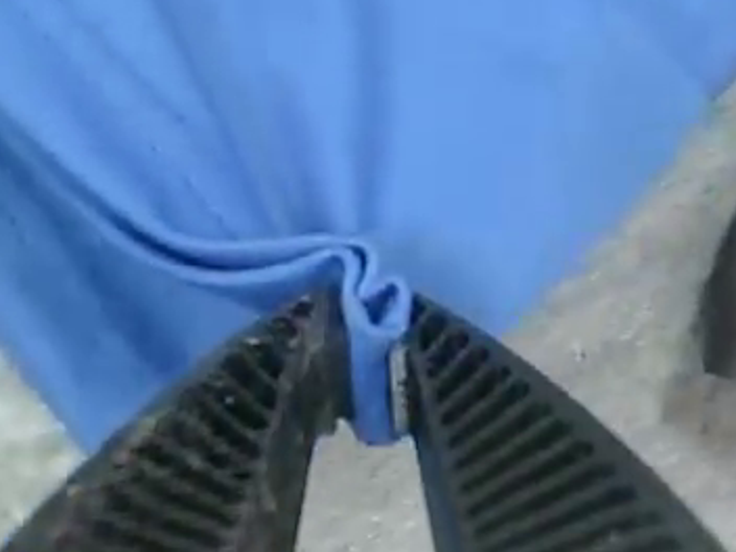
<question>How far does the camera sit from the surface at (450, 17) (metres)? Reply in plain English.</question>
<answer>Seen from the camera, the surface at (450, 17) lies at a depth of 0.163 m.</answer>
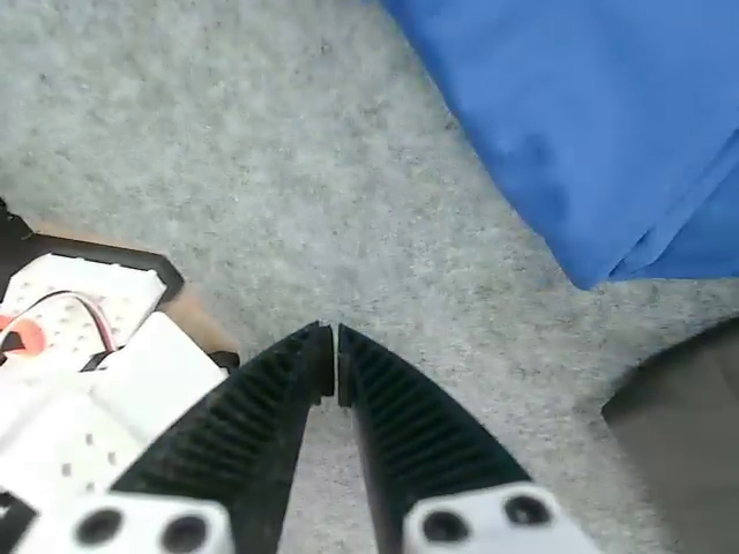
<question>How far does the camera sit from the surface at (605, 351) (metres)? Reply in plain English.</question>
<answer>Seen from the camera, the surface at (605, 351) lies at a depth of 0.201 m.</answer>
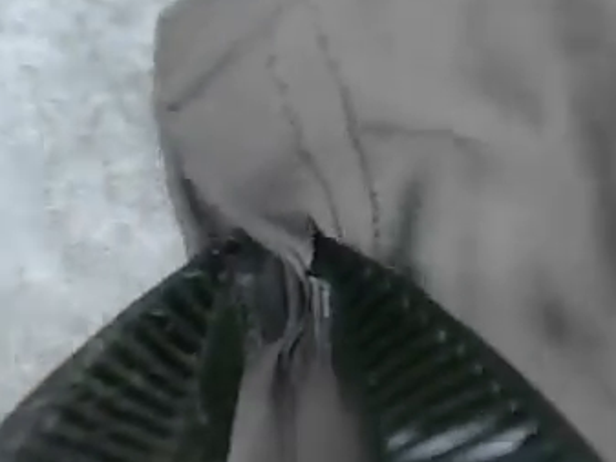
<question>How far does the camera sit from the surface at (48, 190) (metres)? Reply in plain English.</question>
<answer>Seen from the camera, the surface at (48, 190) lies at a depth of 0.121 m.</answer>
